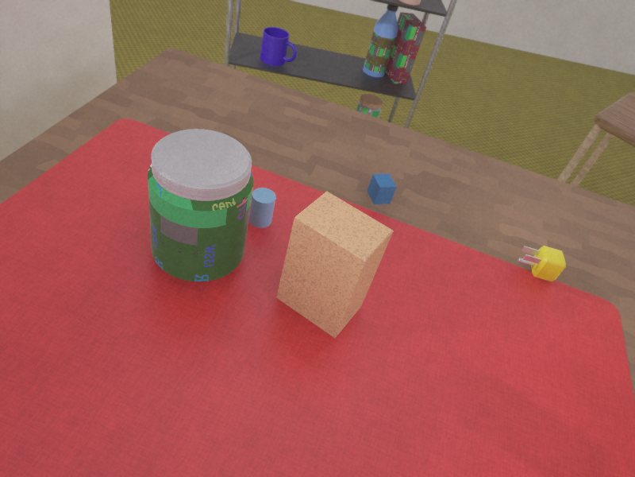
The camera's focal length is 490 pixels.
Input: what is distance of the charger seen at <544, 262> to the camera
Tell me briefly.
Output: 490 millimeters or so.
Input: Camera-to-cylinder seen at <262, 207> range? Tell me briefly.
Output: Estimated at 460 millimeters.
Input: How far back from the lens is the block seen at <381, 188>? Tell me briefly.
Output: The camera is 526 millimeters from the block seen at <381, 188>.
Input: Is the spot at pixel <381, 199> nearer to the point the photo was taken from than the spot at pixel <168, 265>?
Output: No
Input: Judging from the image, how far is the box seen at <331, 261> from the cylinder seen at <262, 207>? Tell me briefly.
Output: Around 128 millimeters.
Input: How far does the charger seen at <544, 262> sit from the block seen at <381, 188>? Tell me briefly.
Output: Around 181 millimeters, point to point.
